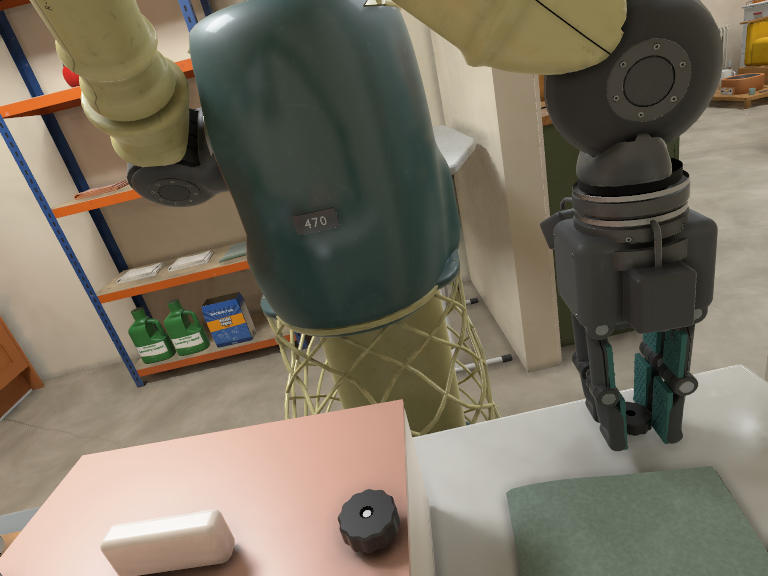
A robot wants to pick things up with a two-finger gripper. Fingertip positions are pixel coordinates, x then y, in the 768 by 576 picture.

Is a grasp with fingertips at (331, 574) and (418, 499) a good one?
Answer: Yes

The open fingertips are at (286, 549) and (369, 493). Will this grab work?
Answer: No

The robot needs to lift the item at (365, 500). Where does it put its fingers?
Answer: [[322, 551], [419, 508]]

